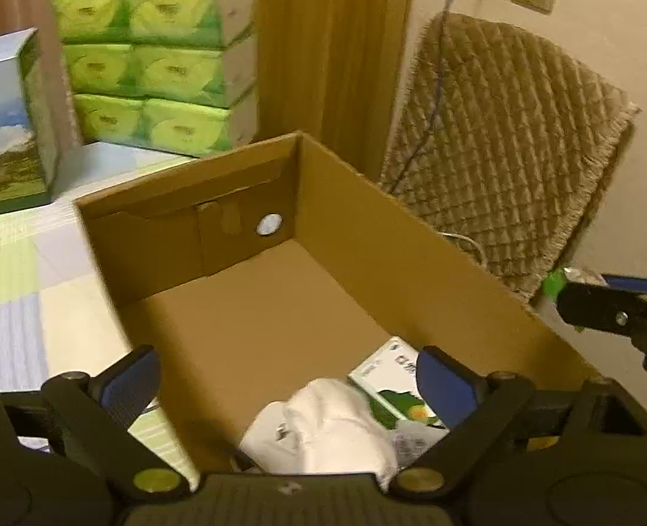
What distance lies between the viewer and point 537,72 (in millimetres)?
612

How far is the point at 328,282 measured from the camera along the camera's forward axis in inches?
17.92

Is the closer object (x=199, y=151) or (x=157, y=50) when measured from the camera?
(x=157, y=50)

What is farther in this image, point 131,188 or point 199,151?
point 199,151

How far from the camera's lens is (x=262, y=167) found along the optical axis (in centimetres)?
39.6

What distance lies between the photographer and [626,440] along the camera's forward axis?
0.208 ft

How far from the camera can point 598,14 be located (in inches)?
20.62

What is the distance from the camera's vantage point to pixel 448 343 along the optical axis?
0.35 metres

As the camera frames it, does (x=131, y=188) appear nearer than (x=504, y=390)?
No

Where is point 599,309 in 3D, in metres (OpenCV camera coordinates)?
(0.114, 0.020, 0.161)

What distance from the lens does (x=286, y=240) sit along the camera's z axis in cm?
48.8

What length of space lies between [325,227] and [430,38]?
0.53 meters

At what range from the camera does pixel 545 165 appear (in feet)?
2.13

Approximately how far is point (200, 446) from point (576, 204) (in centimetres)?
61.3

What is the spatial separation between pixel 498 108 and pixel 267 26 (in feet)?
1.35

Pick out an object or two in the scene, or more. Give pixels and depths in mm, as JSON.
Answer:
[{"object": "white-and-green carton", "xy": [392, 383], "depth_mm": 338}, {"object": "open cardboard box", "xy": [350, 215], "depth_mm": 395}]

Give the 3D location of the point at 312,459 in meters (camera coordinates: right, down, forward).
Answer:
(-0.005, 0.115, 0.246)

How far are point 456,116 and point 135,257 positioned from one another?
625 millimetres
